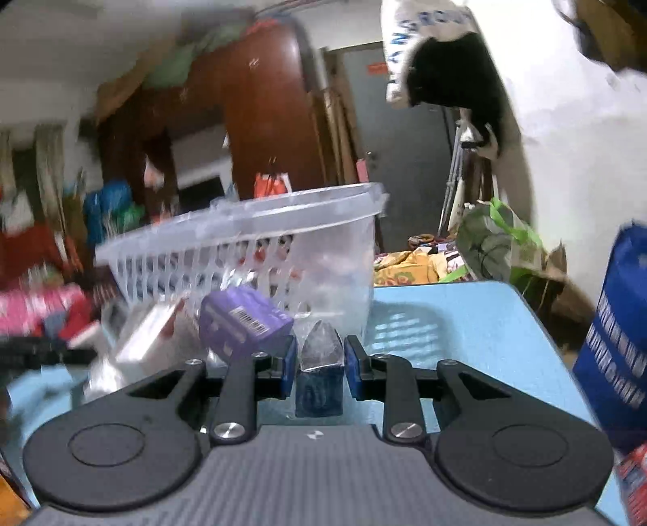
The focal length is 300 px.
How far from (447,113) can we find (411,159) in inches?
21.94

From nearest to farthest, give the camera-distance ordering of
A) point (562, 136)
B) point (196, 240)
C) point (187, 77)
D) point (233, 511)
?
point (233, 511) < point (196, 240) < point (562, 136) < point (187, 77)

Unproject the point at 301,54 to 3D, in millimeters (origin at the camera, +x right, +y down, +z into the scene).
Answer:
(-162, -1876, 2129)

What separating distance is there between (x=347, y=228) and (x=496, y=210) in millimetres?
577

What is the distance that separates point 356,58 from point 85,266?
366.6cm

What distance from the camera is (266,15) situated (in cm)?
218.3

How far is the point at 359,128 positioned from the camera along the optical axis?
2426 millimetres

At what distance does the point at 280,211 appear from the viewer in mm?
183

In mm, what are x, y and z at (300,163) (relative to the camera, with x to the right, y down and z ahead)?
(-160, -865, 2335)

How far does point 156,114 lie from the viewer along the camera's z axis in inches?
98.15

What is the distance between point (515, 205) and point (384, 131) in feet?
5.364

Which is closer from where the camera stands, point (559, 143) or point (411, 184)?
point (559, 143)

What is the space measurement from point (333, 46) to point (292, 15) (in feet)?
1.764

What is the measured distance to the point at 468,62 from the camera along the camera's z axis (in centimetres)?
89.3

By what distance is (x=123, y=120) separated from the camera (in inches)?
102.39

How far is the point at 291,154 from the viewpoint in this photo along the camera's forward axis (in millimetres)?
2331

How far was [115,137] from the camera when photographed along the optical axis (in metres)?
2.702

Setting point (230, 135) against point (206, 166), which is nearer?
point (230, 135)

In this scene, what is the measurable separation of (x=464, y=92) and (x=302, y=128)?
1.553 metres

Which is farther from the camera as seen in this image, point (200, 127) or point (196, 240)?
point (200, 127)

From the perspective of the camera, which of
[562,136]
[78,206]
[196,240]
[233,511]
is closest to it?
[233,511]

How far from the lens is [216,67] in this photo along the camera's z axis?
7.204ft

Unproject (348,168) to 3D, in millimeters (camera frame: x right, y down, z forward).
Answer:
(255, -907, 2583)
